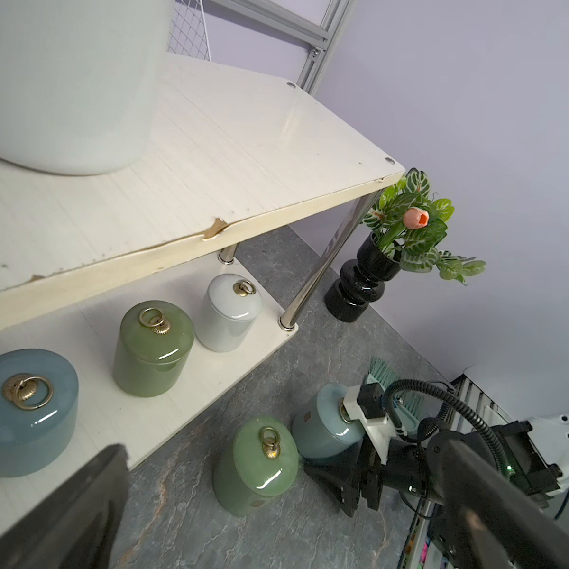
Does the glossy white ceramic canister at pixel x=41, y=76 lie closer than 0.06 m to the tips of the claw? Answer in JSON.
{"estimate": false}

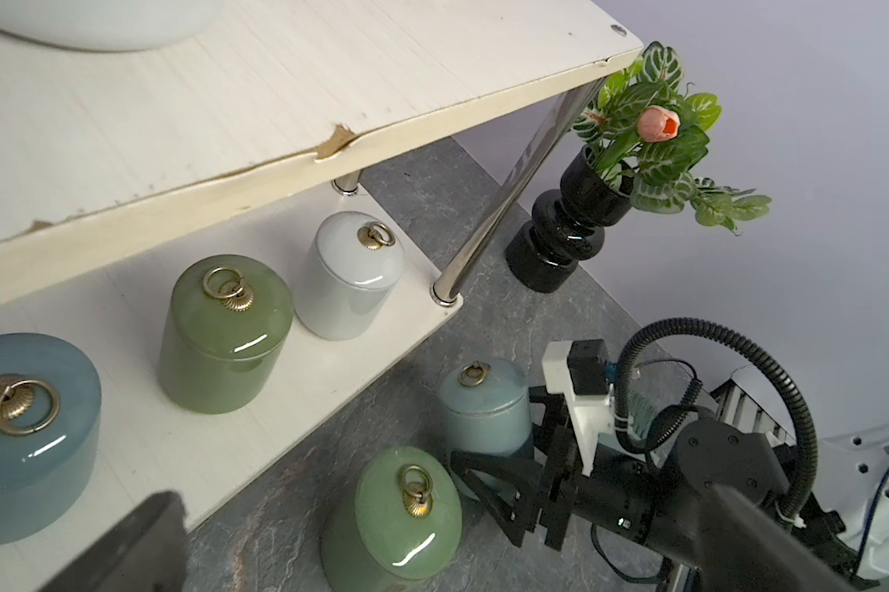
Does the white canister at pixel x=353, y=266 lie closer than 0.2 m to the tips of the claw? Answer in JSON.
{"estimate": false}

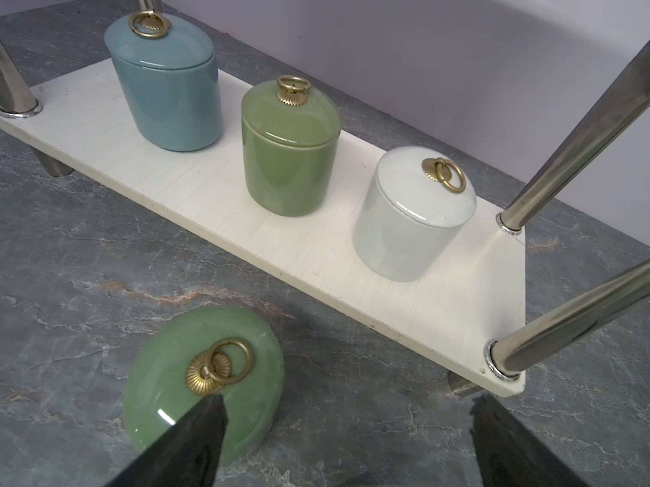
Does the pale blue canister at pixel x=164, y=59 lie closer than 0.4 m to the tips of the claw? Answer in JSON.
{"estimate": true}

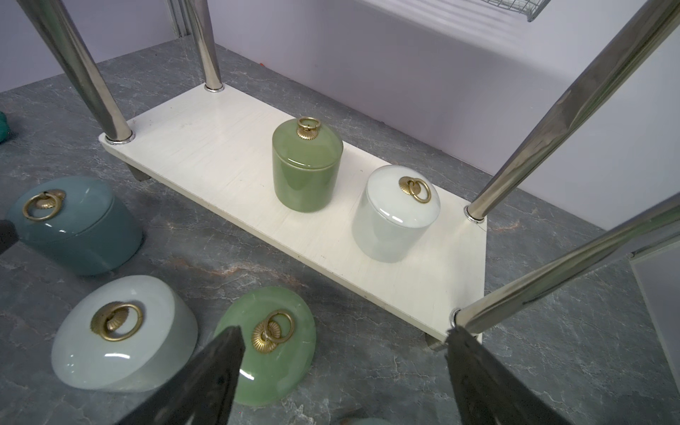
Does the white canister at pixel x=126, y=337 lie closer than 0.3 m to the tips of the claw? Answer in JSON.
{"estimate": true}

